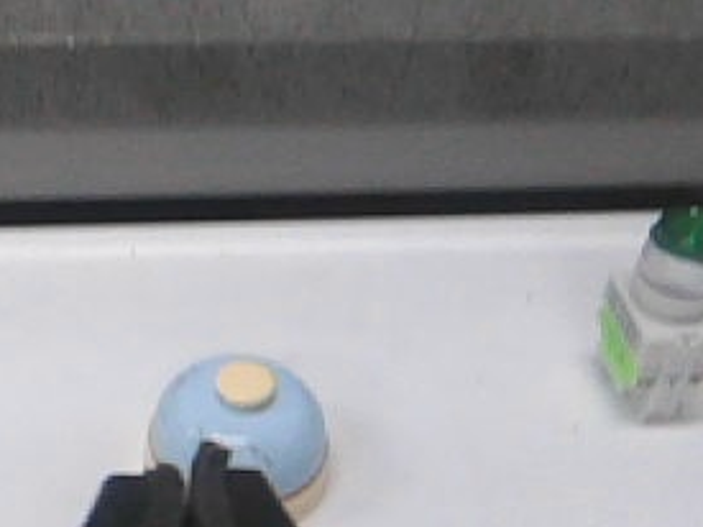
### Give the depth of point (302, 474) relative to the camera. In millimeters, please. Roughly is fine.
409 millimeters

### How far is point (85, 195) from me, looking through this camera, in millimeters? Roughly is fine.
519 millimeters

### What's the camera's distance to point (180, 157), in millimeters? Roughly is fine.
513 millimeters

